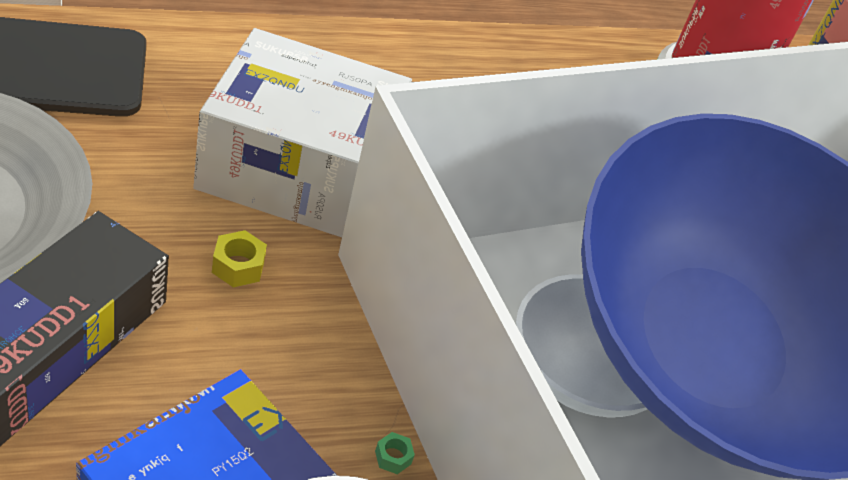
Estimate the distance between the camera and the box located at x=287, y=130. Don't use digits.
Five hundred ninety millimetres
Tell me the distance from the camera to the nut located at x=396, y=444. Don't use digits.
Five hundred thirty-four millimetres
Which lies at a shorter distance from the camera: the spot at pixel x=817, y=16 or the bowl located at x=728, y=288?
The bowl located at x=728, y=288
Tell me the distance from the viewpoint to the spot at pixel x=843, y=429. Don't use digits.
Five hundred forty-six millimetres
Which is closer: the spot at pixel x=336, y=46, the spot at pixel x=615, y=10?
The spot at pixel x=336, y=46
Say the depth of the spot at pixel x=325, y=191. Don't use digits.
Six hundred four millimetres
